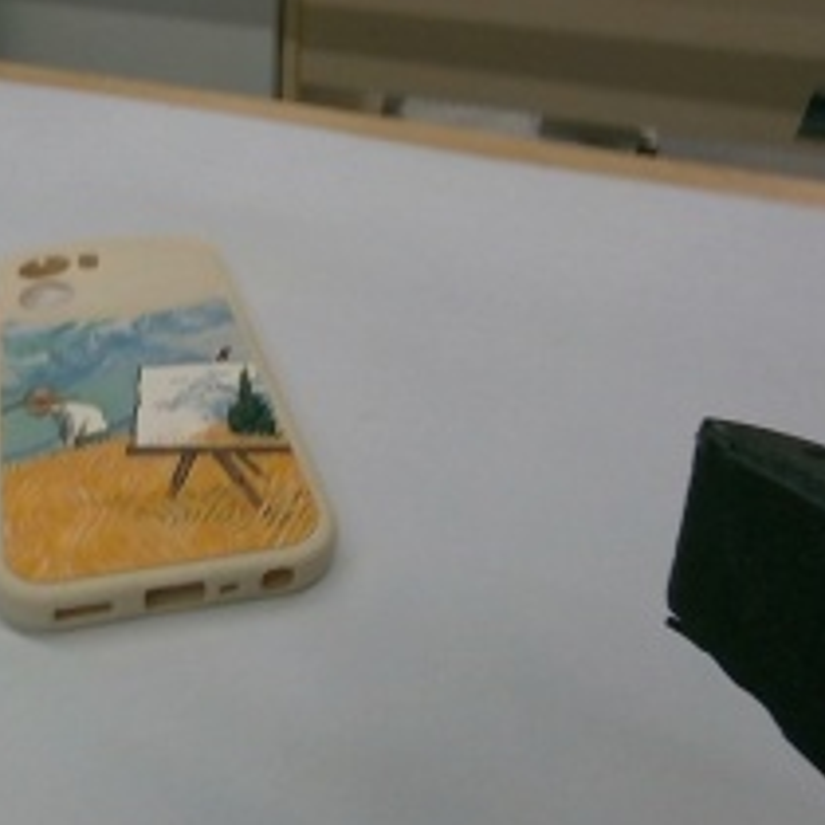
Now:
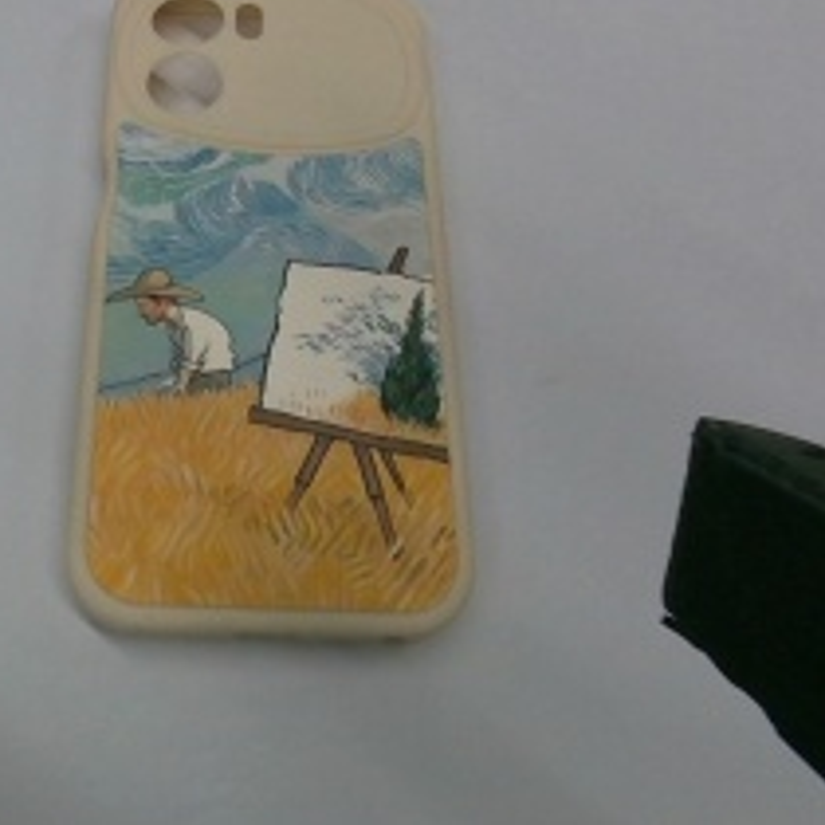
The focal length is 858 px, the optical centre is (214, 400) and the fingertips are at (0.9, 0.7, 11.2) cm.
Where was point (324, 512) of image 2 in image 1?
[199, 497]
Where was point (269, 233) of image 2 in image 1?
[122, 355]
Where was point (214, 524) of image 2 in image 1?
[109, 519]
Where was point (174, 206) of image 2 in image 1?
[48, 354]
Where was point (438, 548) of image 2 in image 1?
[298, 503]
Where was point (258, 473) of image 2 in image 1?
[140, 483]
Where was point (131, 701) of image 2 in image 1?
[61, 681]
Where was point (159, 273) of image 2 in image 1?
[42, 388]
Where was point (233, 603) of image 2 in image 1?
[135, 564]
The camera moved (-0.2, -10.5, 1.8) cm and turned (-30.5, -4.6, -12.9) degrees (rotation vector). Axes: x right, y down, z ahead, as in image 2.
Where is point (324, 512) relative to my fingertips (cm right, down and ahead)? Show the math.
In image 1: (199, 497)
Lens distortion: small
Without the rotation = (199, 497) rotated by (30.5, 4.6, 12.9) degrees = (303, 23)
Shift in y = 23 − 512 = -489 px
Pixels from centre = 23 − 400 = -377 px
Depth = (focal length × move down − pixels from centre × move ahead) ÷ shift = (858 × (-10.5) − (-377) × 1.8) ÷ (-489) = (-9009 − (-678.6)) ÷ (-489) = -8330.4 ÷ (-489) = 17.0 cm
Right of the camera = (x − centre x) × depth ÷ focal length = (324 − 214) × 17.0 ÷ 858 = 2.2 cm
Down from the camera = (y − centre y) × depth ÷ focal length = (512 − 400) × 17.0 ÷ 858 = 2.2 cm
From the fingertips = (right, down, depth) − fingertips = (2.2, 2.2, 17.0) − (0.9, 0.7, 11.2) = (1.3, 1.5, 5.8) cm
If I closed now, would that point be between the fingertips? no
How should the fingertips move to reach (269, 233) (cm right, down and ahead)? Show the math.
In image 1: (122, 355)
Lens distortion: small
Without the rotation = (122, 355) rotated by (30.5, 4.6, 12.9) degrees = (255, -179)
Shift in y = -179 − 233 = -412 px
Pixels from centre = -179 − 400 = -579 px
Depth = (focal length × move down − pixels from centre × move ahead) ÷ shift = (858 × (-10.5) − (-579) × 1.8) ÷ (-412) = (-9009 − (-1042.2)) ÷ (-412) = -7966.8 ÷ (-412) = 19.3 cm
Right of the camera = (x − centre x) × depth ÷ focal length = (269 − 214) × 19.3 ÷ 858 = 1.2 cm
Down from the camera = (y − centre y) × depth ÷ focal length = (233 − 400) × 19.3 ÷ 858 = -3.8 cm
From the fingertips = (right, down, depth) − fingertips = (1.2, -3.8, 19.3) − (0.9, 0.7, 11.2) = (0.3, -4.5, 8.1) cm
If I closed now, would that point be between the fingertips? no
